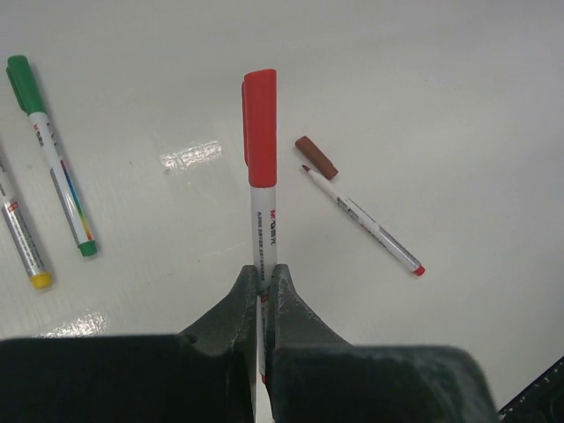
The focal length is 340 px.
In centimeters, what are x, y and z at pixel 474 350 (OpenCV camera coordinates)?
(16.2, 11.7, 29.3)

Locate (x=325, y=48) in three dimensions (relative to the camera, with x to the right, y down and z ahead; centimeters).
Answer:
(3.6, -15.3, 31.5)

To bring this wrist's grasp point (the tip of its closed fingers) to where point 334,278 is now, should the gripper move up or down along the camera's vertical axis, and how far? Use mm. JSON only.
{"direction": "down", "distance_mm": 25}

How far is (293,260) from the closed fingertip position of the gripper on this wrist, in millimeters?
114

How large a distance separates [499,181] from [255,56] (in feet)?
0.880

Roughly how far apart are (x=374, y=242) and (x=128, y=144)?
20.4 cm

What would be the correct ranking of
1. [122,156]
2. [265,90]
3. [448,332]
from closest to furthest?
1. [265,90]
2. [122,156]
3. [448,332]

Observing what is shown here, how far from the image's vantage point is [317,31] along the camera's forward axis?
31.6 centimetres

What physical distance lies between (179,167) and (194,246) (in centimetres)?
5.9

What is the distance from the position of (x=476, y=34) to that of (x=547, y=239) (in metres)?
0.237

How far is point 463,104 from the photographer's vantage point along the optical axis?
35.3 centimetres

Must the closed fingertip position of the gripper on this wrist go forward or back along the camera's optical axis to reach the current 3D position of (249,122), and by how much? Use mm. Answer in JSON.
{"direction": "back", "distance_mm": 25}

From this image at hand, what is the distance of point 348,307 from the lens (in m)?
0.266

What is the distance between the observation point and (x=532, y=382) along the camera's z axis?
304mm

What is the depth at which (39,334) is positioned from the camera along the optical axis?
20.3cm

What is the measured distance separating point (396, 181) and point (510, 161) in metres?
0.149

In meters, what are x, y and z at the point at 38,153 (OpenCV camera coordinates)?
(-0.164, -0.040, 0.224)

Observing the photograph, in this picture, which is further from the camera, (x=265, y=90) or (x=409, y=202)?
(x=409, y=202)

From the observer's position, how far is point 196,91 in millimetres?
267

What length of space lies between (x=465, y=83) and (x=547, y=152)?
0.124 m

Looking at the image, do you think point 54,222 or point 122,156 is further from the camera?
point 122,156

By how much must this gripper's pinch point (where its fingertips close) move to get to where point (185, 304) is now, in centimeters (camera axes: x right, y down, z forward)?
(-6.0, 3.6, 8.3)

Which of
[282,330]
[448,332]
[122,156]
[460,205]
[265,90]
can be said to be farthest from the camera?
[460,205]

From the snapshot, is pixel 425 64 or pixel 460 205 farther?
pixel 425 64

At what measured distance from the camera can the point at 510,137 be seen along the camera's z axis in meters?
0.364

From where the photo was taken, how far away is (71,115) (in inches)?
9.27

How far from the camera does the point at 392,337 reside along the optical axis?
272mm
